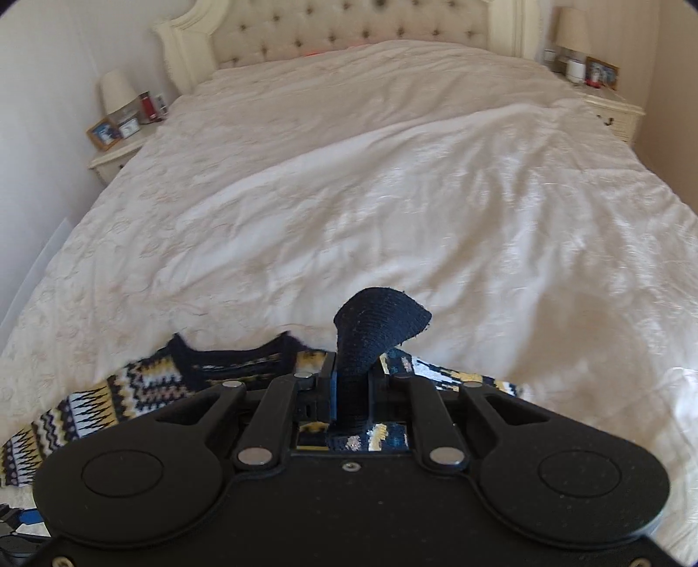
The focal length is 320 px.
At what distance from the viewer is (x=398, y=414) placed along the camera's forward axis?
98mm

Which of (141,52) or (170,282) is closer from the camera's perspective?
(170,282)

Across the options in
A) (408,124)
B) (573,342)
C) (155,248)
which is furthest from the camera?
(408,124)

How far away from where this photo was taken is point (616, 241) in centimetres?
41.5

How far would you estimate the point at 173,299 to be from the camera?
18.24 inches

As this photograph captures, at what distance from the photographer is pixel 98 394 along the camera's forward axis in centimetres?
37.8

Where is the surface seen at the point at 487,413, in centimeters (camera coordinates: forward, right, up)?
(7.1, 3.3, -3.1)

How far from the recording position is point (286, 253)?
50.0 centimetres

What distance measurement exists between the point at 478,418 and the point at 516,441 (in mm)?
16

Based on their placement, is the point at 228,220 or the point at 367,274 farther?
the point at 228,220

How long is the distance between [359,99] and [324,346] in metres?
0.807

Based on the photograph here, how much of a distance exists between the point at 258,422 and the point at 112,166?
192.9 centimetres

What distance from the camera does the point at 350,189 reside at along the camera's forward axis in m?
0.567

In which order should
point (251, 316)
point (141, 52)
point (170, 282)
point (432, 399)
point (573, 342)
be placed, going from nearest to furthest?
1. point (432, 399)
2. point (573, 342)
3. point (251, 316)
4. point (170, 282)
5. point (141, 52)

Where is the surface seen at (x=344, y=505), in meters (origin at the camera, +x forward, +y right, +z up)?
(0.045, -0.001, -0.036)

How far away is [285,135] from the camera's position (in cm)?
80.6

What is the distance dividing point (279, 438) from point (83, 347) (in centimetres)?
62.4

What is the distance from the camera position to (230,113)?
94.9 centimetres

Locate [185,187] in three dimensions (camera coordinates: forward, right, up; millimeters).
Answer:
(715, -420, 248)

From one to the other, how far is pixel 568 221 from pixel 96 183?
6.911 feet

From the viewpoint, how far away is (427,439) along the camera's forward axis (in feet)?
0.205

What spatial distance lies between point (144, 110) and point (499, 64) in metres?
1.782
